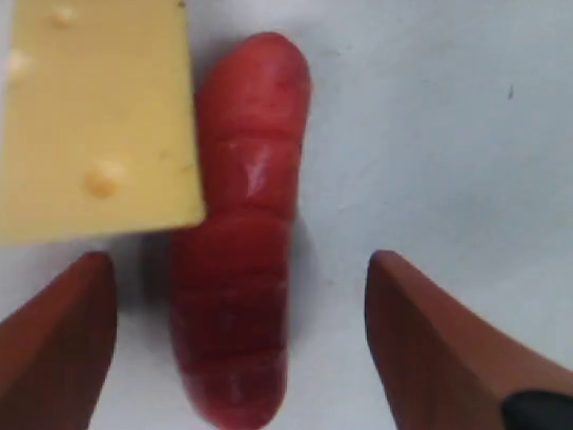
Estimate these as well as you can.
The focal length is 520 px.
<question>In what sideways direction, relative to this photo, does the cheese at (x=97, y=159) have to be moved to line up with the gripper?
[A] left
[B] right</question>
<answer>[B] right</answer>
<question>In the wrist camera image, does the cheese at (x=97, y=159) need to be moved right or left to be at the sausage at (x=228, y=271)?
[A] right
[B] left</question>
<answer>[A] right</answer>
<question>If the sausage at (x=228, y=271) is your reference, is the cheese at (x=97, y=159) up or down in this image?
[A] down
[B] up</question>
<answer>[B] up</answer>
